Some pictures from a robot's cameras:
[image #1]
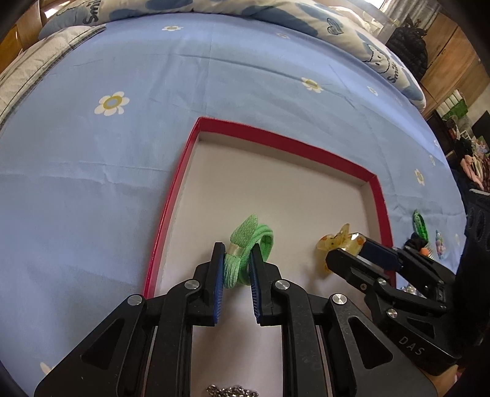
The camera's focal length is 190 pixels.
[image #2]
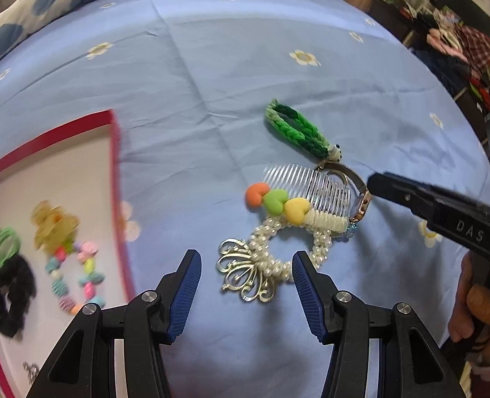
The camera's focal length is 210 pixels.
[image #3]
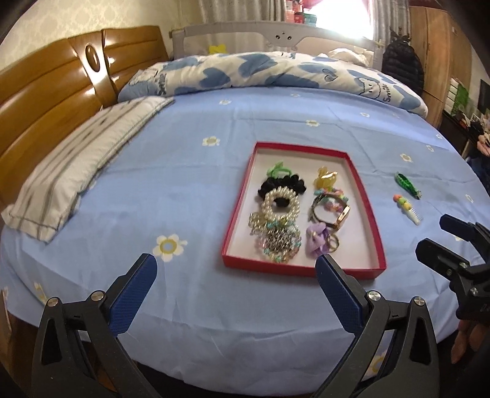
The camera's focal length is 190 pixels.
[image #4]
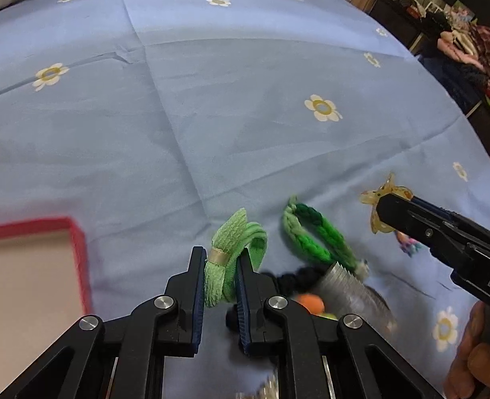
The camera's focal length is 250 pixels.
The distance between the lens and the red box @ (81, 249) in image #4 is 12.6 centimetres.
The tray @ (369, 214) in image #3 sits 24.3 centimetres from the camera.
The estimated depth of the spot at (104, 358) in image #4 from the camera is 5.8 centimetres.
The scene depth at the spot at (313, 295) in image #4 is 15.1 centimetres.
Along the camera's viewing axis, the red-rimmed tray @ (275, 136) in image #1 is 16.5 centimetres out.
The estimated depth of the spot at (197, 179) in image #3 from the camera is 35.6 centimetres.
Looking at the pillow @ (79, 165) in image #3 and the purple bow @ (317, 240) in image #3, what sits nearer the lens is the purple bow.
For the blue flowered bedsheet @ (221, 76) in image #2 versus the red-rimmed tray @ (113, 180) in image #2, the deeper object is the blue flowered bedsheet.
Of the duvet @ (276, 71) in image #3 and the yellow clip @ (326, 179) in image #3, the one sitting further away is the duvet.
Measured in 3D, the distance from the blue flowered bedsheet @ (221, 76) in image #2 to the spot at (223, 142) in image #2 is 9.9 centimetres.
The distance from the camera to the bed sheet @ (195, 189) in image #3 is 33.3 centimetres.
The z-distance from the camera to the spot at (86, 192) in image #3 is 35.2 centimetres.
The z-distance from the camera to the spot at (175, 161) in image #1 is 15.5 centimetres.
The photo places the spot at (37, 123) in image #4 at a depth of 16.5 centimetres.
